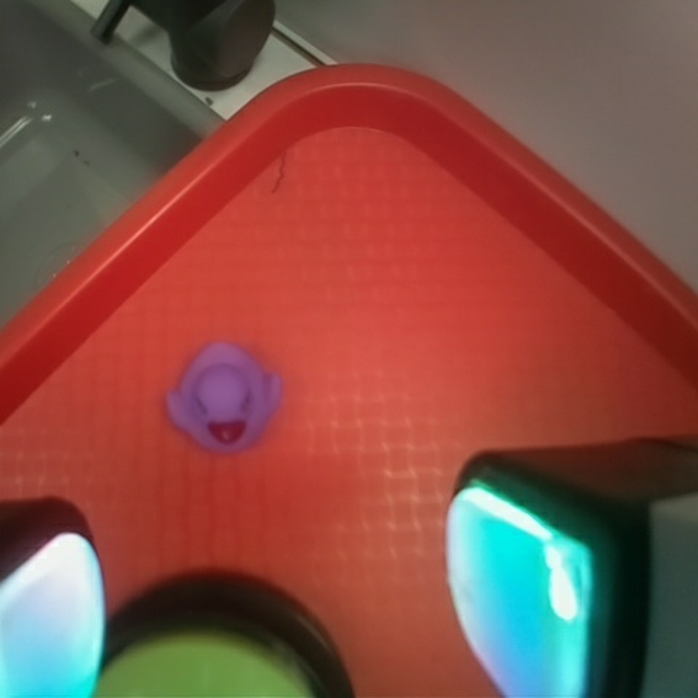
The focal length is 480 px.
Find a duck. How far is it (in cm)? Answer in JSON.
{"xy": [224, 400], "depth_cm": 14.0}
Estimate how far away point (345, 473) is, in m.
0.156
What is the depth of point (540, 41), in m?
0.143
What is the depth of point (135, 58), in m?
0.198
